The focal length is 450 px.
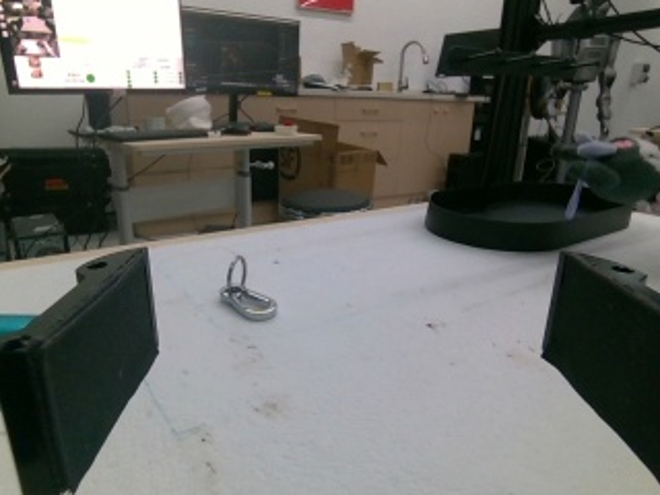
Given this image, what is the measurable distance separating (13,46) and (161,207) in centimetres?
88.8

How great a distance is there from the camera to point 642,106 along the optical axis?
4.174 m

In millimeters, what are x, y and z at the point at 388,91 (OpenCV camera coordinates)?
(406, -1087, 3146)

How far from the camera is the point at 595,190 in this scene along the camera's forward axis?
0.430 meters

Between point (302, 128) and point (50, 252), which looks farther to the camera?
point (302, 128)

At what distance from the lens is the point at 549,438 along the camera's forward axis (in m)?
0.199

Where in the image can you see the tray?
[526, 217]

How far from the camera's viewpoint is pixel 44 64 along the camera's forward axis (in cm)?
138.5

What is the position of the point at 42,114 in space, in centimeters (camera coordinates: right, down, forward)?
(-165.4, -76.5, 246.8)

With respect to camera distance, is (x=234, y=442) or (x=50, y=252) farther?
(x=50, y=252)

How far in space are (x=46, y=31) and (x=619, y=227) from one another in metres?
1.632

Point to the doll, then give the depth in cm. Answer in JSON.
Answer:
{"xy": [628, 172], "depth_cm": 40.2}

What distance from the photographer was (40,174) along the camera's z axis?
2284 millimetres

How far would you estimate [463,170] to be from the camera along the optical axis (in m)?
3.344

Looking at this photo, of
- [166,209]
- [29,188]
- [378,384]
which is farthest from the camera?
[29,188]

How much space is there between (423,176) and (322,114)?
3.265 feet

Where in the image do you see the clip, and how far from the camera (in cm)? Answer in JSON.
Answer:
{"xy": [246, 300], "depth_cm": 31.0}

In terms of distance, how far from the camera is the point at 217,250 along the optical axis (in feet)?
1.371

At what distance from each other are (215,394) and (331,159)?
2.177 m

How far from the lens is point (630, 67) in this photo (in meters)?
4.130
